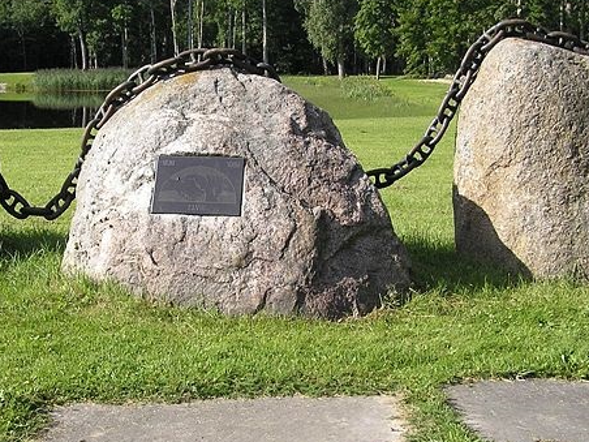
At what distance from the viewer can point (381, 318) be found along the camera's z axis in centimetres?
608

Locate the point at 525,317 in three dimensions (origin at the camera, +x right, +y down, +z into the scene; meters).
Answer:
(1.51, 0.63, 6.20)

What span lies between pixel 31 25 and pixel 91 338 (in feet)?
240

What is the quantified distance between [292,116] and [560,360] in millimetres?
2431

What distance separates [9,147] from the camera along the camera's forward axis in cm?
1902

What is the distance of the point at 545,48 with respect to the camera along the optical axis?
6992mm

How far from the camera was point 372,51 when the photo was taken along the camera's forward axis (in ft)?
200

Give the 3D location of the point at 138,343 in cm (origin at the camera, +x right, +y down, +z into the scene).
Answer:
(-92, 73, 543)

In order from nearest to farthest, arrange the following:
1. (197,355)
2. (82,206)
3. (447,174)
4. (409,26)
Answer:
(197,355), (82,206), (447,174), (409,26)

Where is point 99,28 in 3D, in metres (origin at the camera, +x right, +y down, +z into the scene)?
(-14.36, -14.23, 66.50)

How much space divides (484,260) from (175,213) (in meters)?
2.47

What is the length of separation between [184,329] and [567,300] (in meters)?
2.67

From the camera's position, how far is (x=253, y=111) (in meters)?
6.54

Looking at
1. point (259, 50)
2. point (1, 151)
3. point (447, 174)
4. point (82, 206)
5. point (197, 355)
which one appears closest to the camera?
point (197, 355)

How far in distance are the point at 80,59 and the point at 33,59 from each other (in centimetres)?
400

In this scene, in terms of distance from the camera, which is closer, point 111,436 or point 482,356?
point 111,436

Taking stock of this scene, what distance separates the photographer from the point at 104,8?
6660 cm

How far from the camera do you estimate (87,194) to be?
21.4 ft

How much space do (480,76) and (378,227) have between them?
172 cm

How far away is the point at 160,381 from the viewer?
15.9ft

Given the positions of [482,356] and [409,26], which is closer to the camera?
[482,356]

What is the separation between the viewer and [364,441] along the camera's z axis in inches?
169

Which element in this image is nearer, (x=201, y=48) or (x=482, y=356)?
(x=482, y=356)
